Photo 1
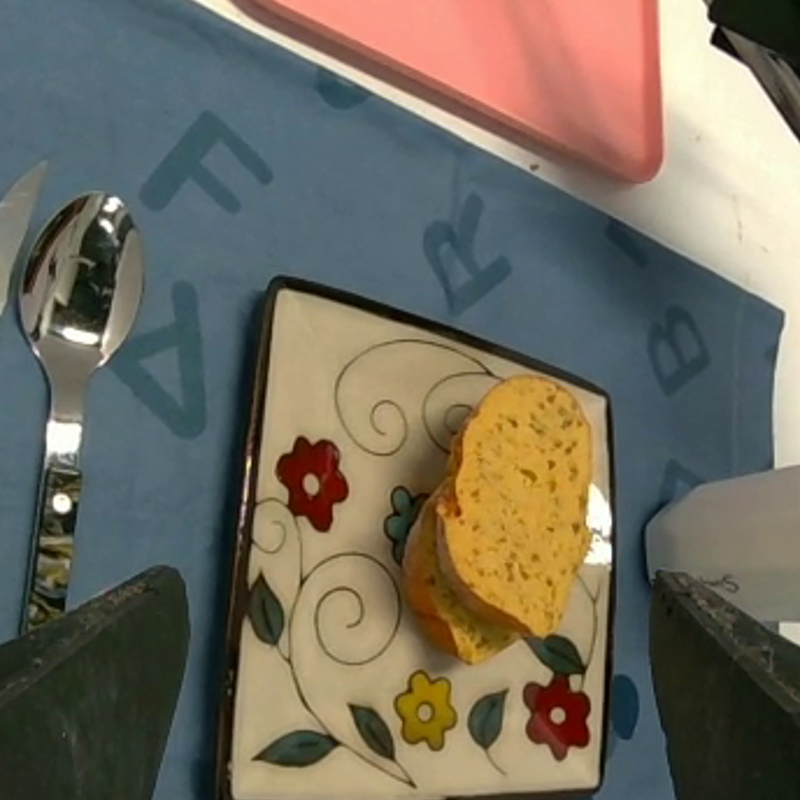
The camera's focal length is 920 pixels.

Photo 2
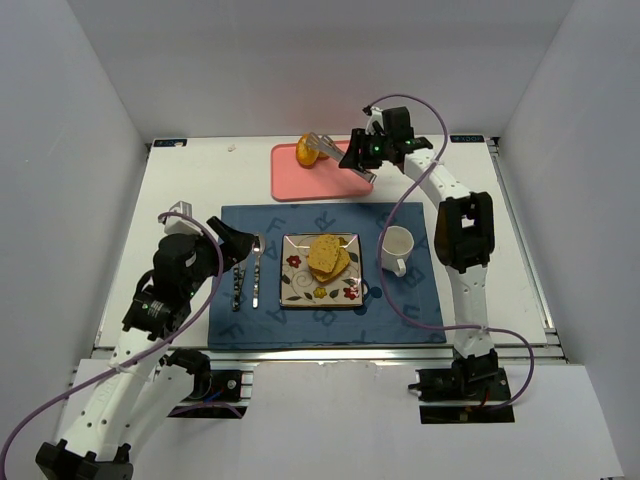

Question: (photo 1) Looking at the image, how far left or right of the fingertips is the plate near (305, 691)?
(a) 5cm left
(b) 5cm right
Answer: a

